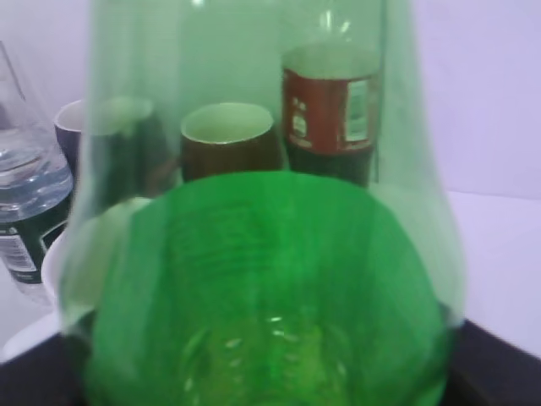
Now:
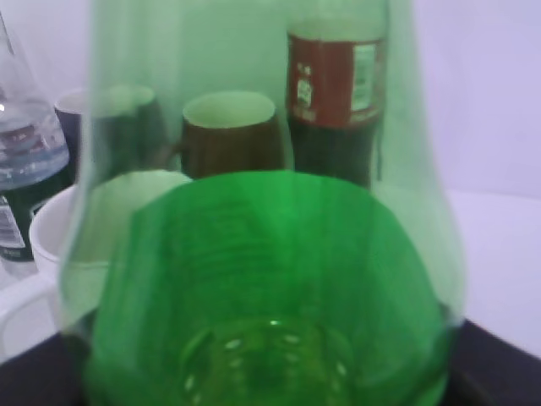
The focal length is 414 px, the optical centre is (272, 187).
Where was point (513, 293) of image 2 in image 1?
[506, 299]
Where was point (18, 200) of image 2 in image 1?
[26, 228]
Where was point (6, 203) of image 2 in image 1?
[16, 233]
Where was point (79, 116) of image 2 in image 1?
[78, 133]
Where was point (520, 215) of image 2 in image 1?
[514, 216]
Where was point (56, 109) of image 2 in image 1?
[56, 127]
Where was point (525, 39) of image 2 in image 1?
[521, 46]
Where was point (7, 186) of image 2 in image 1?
[14, 218]
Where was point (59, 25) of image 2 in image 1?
[53, 33]
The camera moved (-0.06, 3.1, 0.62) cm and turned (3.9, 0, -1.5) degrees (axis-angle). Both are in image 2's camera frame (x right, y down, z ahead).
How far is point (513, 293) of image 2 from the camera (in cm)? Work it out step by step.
Same point in image 1: (506, 299)
Lens distortion: small
Without the rotation = (506, 299) rotated by (-3.9, 0, 1.5) degrees = (508, 336)
Shift in y = 336 - 293 = 43 px
Pixels from centre = 336 - 187 = 149 px
Depth = (focal length * move down - pixels from centre * move ahead) / shift = (414 * 3.1 - 149 * 0.62) / 43 = (1283.4 - 92.38) / 43 = 1191.02 / 43 = 27.7 cm
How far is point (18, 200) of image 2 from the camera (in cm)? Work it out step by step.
Same point in image 1: (26, 228)
Lens distortion: small
Without the rotation = (26, 228) rotated by (-3.9, 0, 1.5) degrees = (23, 250)
Shift in y = 250 - 200 = 50 px
Pixels from centre = 250 - 187 = 63 px
Depth = (focal length * move down - pixels from centre * move ahead) / shift = (414 * 3.1 - 63 * 0.62) / 50 = (1283.4 - 39.06) / 50 = 1244.34 / 50 = 24.9 cm
